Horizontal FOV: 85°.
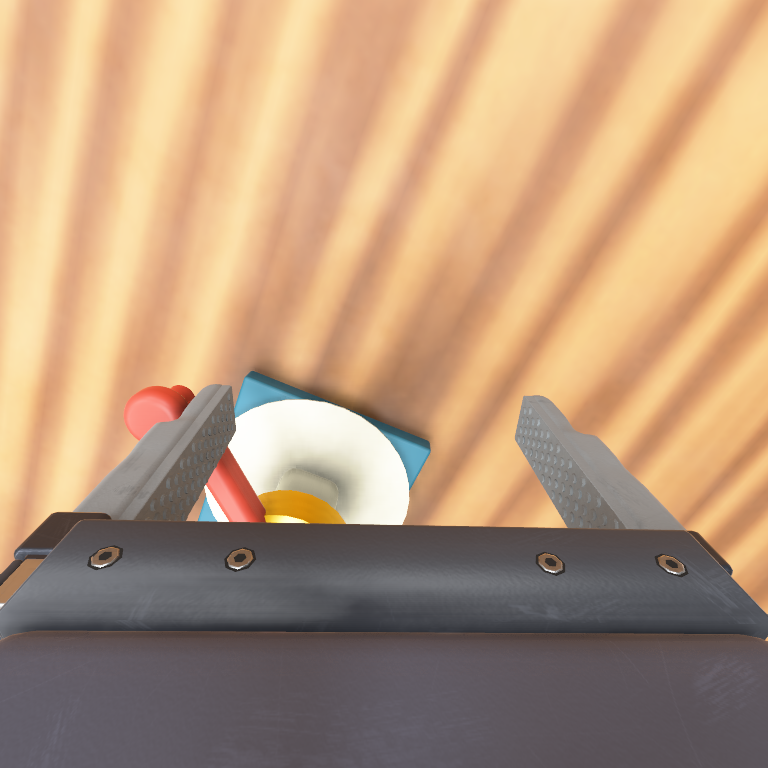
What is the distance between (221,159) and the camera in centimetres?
19.4

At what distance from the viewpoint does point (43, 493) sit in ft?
0.88

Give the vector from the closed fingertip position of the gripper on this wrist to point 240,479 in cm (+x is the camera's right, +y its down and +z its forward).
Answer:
(-5.8, 2.8, 1.0)

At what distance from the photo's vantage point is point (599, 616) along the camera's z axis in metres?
0.06

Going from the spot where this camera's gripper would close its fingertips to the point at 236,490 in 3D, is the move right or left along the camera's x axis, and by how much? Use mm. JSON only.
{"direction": "left", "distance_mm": 58}

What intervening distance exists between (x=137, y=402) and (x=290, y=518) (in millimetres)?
78

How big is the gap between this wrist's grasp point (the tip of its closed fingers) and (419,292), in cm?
7.9

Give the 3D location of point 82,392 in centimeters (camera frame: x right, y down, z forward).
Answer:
(-17.3, 0.5, 24.1)

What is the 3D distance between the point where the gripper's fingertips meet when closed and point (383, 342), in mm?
69

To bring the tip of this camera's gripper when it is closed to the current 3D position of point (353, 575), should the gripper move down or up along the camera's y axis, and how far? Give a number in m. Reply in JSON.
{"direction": "down", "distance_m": 0.018}

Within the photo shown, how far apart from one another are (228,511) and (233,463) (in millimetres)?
20

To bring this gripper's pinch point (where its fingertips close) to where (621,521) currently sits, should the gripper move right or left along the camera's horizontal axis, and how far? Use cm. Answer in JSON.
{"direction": "right", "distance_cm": 5.8}

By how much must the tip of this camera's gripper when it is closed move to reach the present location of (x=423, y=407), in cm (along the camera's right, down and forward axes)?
(2.4, 0.2, 7.4)

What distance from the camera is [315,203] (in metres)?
0.20

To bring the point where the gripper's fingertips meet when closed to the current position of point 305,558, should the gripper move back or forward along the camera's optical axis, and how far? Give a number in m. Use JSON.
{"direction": "back", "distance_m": 0.096}

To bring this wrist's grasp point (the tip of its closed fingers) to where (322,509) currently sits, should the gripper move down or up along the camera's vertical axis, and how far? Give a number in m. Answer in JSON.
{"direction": "down", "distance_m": 0.047}

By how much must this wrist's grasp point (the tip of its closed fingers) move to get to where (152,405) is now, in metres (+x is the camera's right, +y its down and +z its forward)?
(-0.076, -0.004, -0.022)

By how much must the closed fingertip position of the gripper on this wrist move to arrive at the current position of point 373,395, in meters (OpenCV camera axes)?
(-0.004, -0.005, 0.072)

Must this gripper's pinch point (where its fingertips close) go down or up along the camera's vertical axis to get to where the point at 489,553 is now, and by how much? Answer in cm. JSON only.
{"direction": "down", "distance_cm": 1.7}
